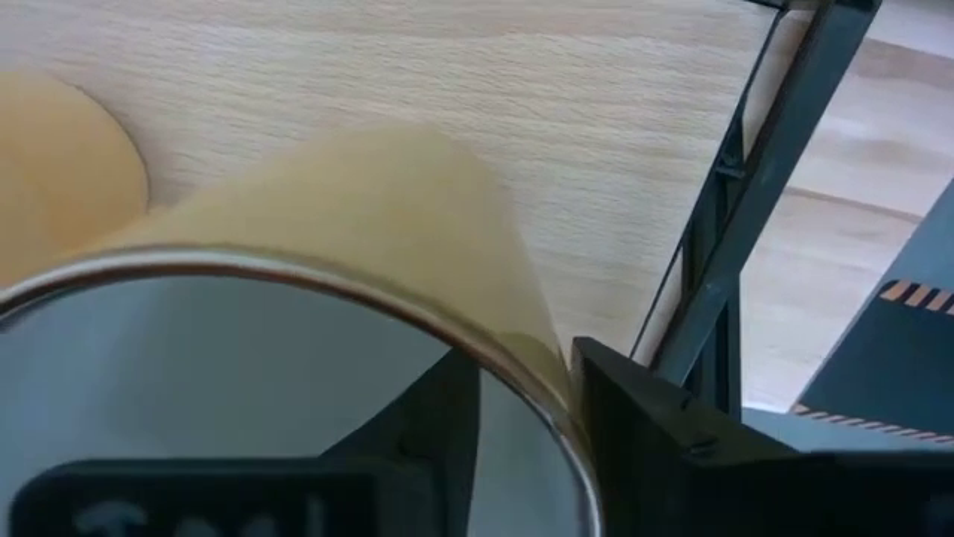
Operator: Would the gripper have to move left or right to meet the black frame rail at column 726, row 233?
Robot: right
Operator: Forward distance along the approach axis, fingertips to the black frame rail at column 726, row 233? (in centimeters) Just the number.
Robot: 3.9
